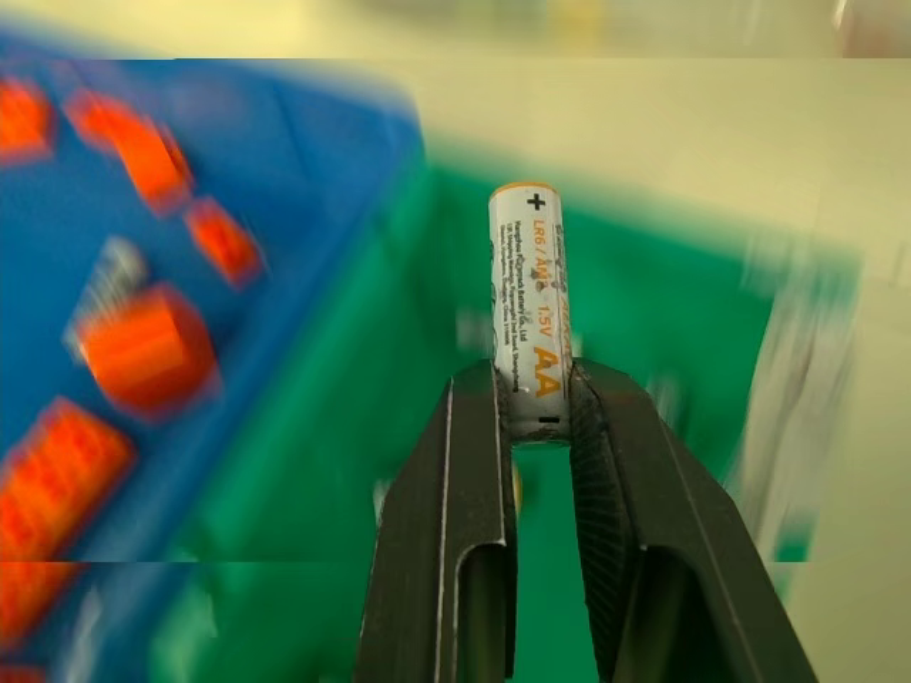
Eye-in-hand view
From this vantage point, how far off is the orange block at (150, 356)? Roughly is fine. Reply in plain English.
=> The distance between the lens and the orange block at (150, 356) is 8 inches.
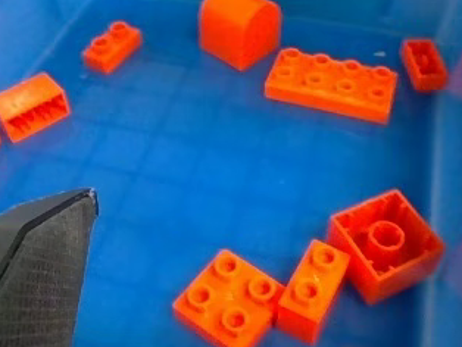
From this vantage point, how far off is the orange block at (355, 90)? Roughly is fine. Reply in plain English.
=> The distance between the lens and the orange block at (355, 90) is 11 inches.
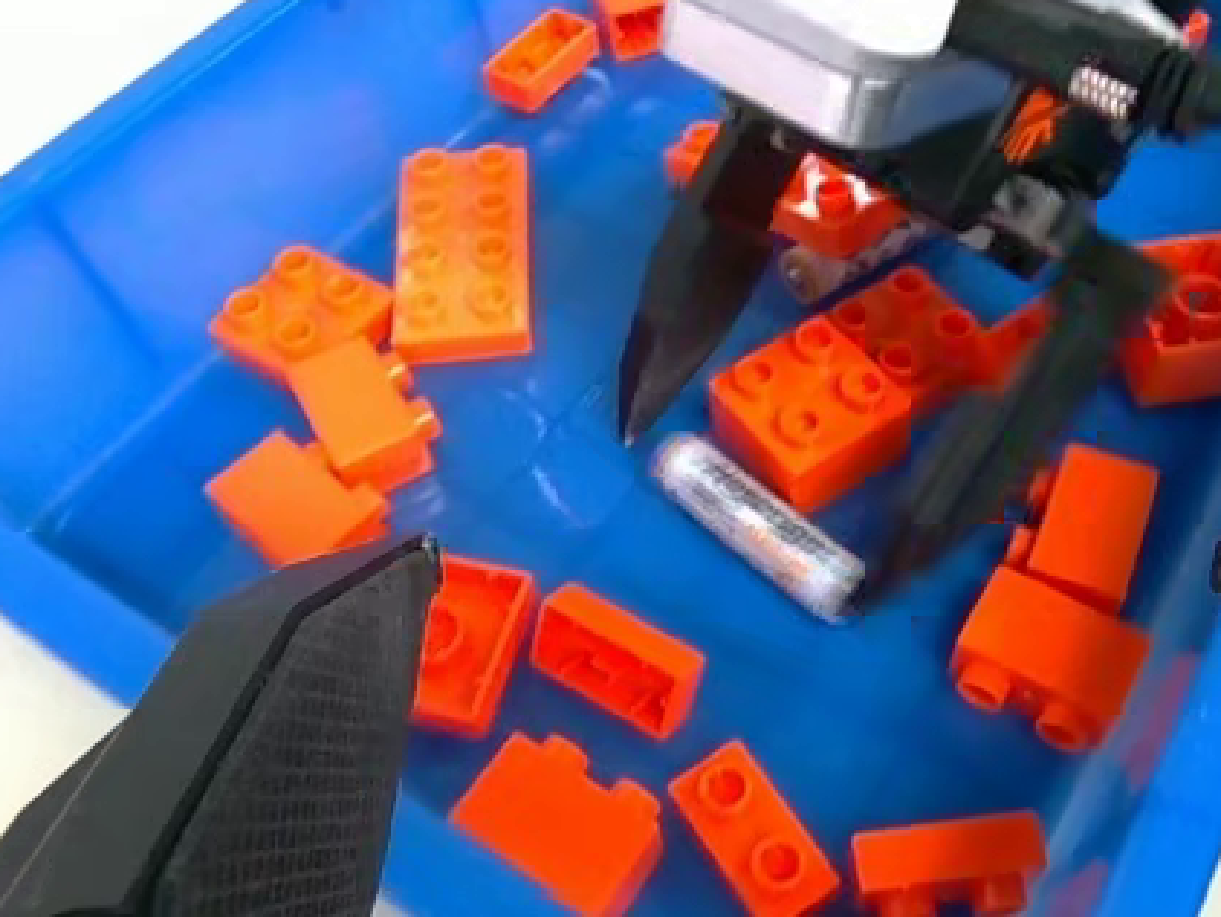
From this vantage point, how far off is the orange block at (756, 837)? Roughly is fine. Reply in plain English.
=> The distance between the lens and the orange block at (756, 837) is 7 inches.
